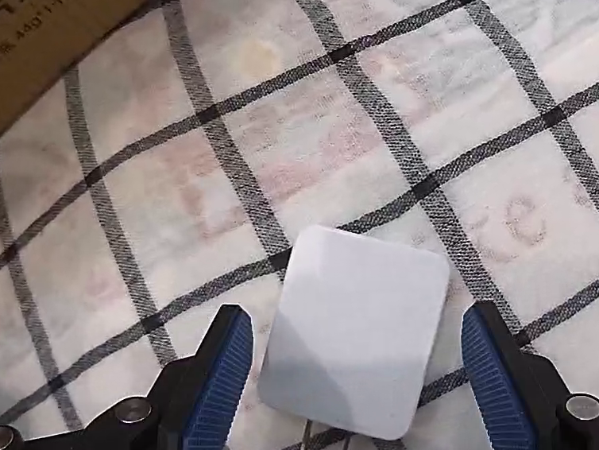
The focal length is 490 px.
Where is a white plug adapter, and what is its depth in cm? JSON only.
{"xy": [357, 339], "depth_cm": 12.8}
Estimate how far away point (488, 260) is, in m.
0.151
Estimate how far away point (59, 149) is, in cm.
17.2
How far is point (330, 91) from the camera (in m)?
0.167
